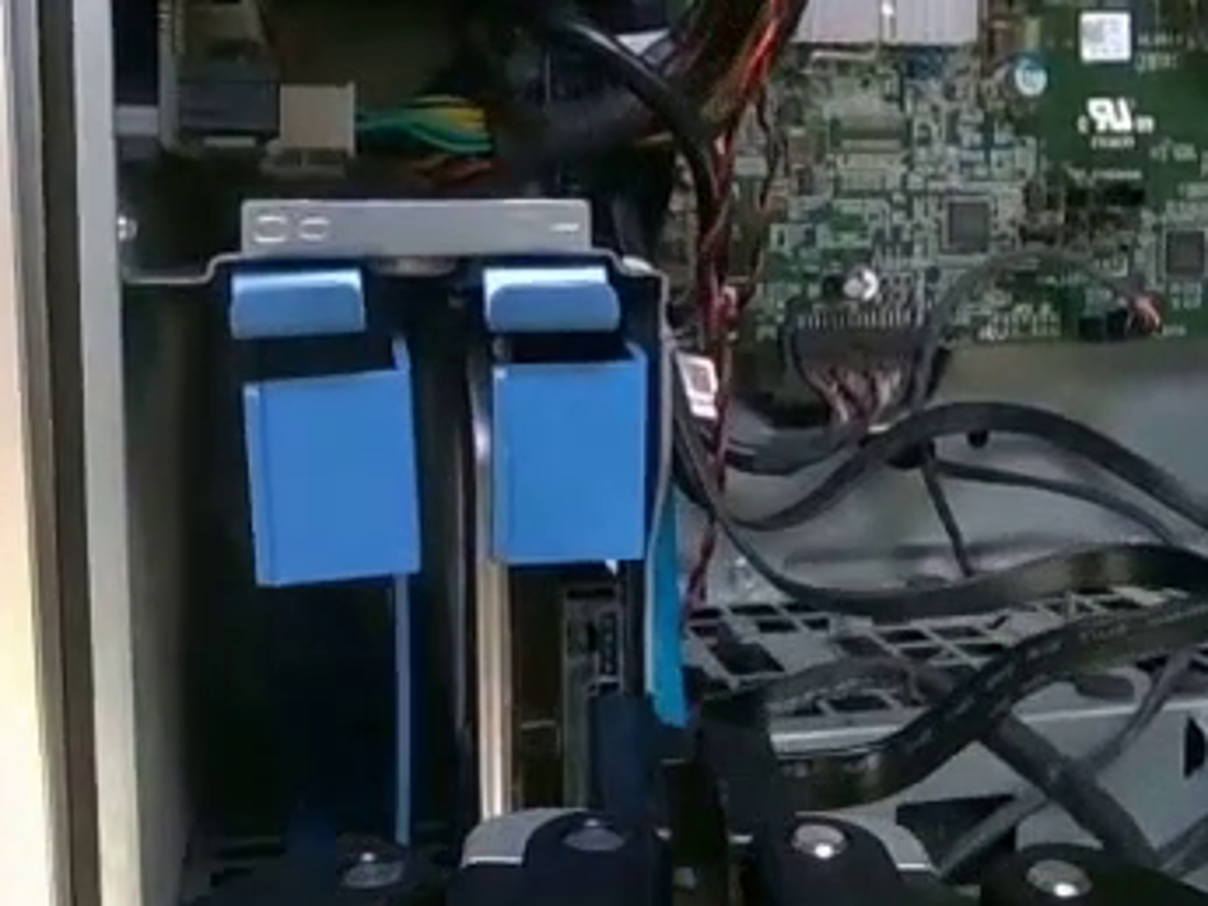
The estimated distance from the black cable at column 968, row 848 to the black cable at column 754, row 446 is 10.3 cm.
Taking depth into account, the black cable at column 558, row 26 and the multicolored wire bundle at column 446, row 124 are 2.6 cm apart.
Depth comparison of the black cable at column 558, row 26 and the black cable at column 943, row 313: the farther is the black cable at column 943, row 313.
